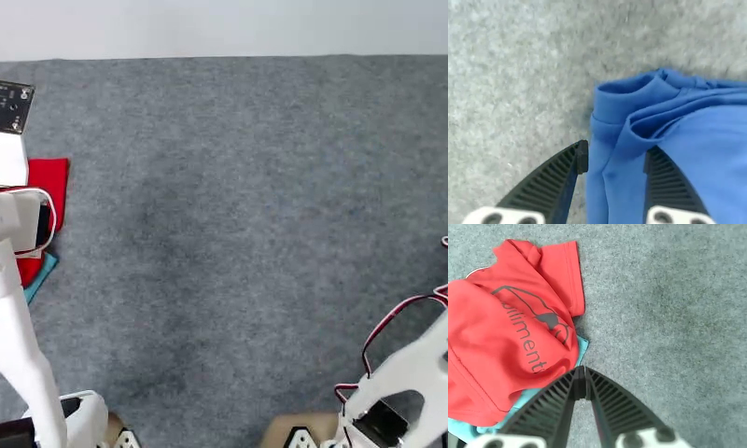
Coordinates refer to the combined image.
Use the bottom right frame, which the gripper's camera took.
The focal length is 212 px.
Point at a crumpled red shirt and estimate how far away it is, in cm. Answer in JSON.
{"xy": [508, 336], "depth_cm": 20.4}
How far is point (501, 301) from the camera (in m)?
0.214
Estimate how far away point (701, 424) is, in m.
0.266
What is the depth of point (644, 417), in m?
0.086
